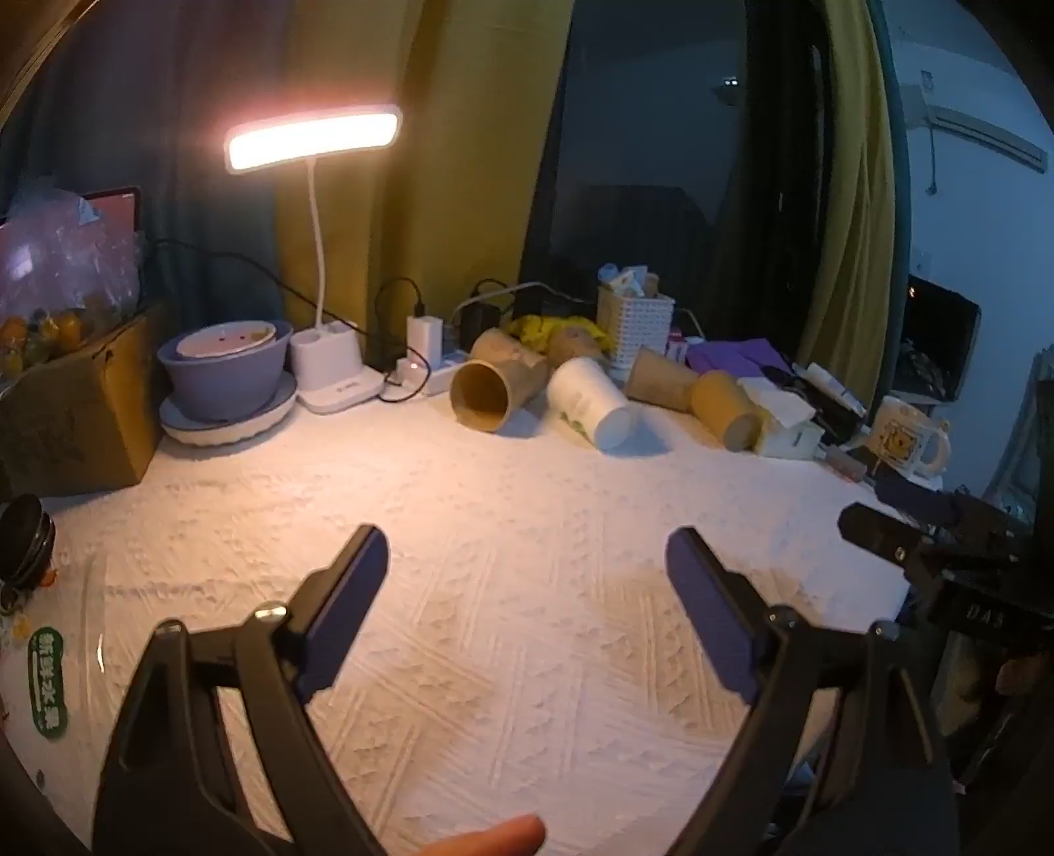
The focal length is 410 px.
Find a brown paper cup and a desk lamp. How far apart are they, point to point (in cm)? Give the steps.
Brown paper cup: pixel (660, 382), depth: about 47.7 cm
Desk lamp: pixel (331, 373), depth: about 43.8 cm
Gap in the image plane: about 39.6 cm
Depth gap = 47.7 - 43.8 = 3.9 cm
Total distance = sqrt(gap in the image plane^2 + depth gap^2) = sqrt(39.6^2 + 3.9^2) = 39.8 cm
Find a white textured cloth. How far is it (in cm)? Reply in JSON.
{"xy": [525, 664], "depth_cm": 19.2}
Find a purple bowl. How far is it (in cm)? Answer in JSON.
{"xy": [228, 388], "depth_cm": 31.4}
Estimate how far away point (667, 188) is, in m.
0.75
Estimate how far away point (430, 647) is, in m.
0.19
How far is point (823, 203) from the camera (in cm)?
78.1
